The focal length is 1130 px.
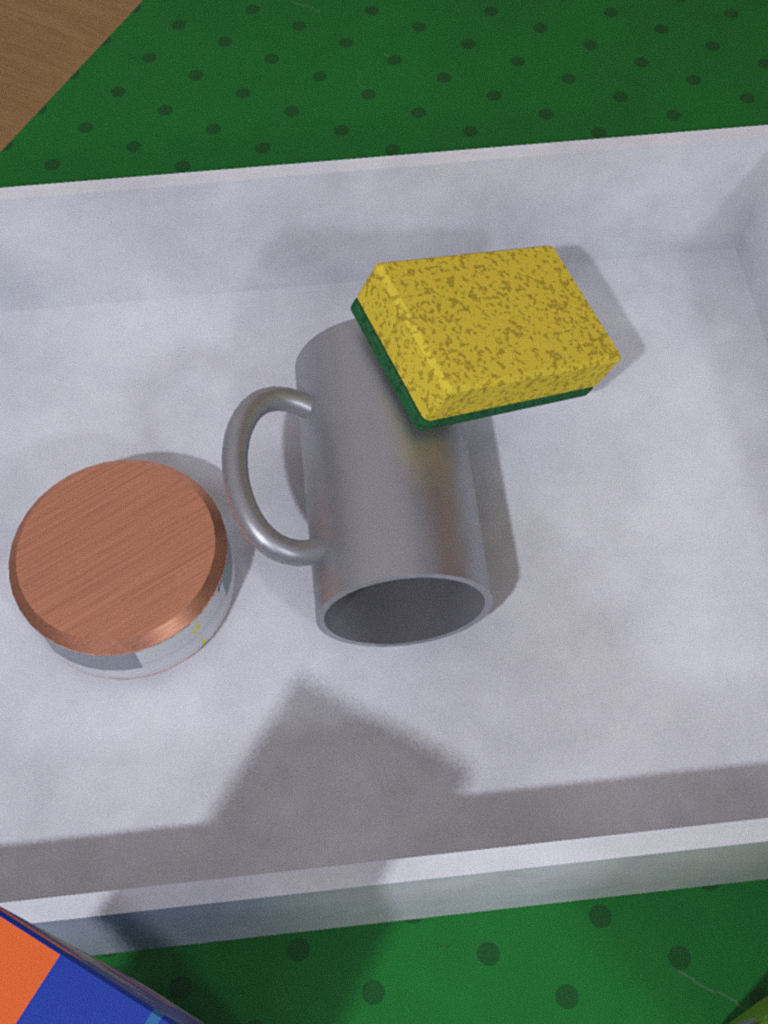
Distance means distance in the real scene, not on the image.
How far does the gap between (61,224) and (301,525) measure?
168 mm

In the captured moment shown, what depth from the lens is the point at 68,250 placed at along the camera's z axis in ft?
1.654

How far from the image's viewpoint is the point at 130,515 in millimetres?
444

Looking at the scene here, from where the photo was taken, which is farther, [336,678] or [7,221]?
[7,221]

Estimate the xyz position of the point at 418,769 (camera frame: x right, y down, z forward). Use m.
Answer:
(0.013, 0.098, 0.430)

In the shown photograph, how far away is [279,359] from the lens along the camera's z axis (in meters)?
0.522

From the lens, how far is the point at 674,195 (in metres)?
0.515

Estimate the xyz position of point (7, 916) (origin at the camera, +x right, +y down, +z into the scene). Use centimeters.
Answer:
(-7.4, 8.0, 22.1)

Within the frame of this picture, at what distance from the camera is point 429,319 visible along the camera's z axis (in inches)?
16.41

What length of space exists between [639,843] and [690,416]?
0.223m

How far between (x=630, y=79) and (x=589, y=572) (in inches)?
11.88

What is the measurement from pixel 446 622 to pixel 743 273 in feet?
0.781

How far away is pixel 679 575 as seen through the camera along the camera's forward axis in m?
0.469

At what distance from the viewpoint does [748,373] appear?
51.7 centimetres

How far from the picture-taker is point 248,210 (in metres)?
0.494

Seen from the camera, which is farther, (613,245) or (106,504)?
(613,245)

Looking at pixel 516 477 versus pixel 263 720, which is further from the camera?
pixel 516 477
